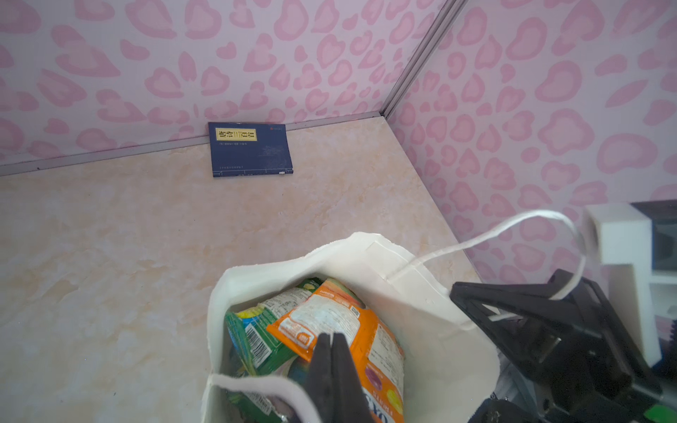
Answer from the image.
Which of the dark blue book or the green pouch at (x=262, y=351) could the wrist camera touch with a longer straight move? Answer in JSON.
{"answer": "the dark blue book"}
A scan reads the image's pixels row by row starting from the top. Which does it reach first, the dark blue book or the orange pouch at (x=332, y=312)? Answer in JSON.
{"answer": "the dark blue book"}
